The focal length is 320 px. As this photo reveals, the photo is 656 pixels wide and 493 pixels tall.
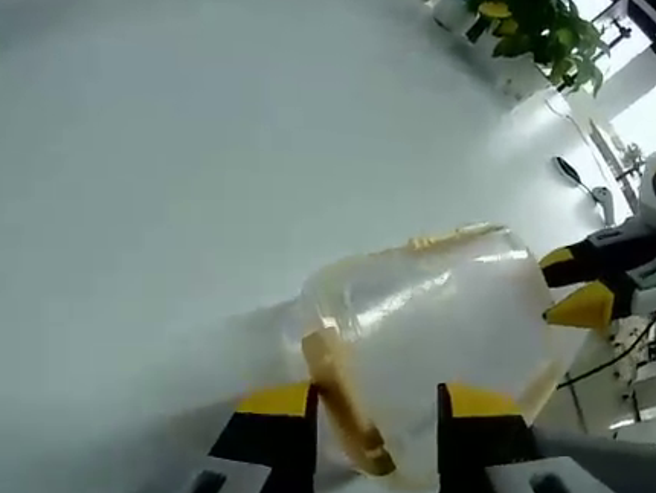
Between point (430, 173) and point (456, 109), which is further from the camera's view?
point (456, 109)

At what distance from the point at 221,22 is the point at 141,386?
34.7 centimetres

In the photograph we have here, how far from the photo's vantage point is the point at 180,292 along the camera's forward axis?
16.6 centimetres

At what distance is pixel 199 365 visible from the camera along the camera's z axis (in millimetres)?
154

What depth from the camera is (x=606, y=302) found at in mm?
140

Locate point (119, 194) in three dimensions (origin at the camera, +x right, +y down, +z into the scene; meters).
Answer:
(-0.132, -0.030, 0.170)

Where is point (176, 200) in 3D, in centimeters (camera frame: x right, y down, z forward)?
(-9.7, -2.7, 18.6)

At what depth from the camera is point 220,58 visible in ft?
0.839

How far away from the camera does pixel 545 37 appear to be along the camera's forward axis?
0.433 metres

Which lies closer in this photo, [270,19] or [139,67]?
[139,67]

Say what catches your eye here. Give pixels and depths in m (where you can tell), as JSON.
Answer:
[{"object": "white table", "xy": [127, 133], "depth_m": 0.187}, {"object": "clear plastic food container", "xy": [432, 324]}]

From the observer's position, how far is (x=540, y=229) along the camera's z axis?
39.0cm

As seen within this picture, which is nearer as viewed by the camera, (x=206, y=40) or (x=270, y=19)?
(x=206, y=40)

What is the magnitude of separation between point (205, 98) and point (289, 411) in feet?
0.768

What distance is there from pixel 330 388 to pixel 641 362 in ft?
13.224

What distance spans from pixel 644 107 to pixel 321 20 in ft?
17.288

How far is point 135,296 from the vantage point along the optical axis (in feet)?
0.501

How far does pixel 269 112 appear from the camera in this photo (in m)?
0.252
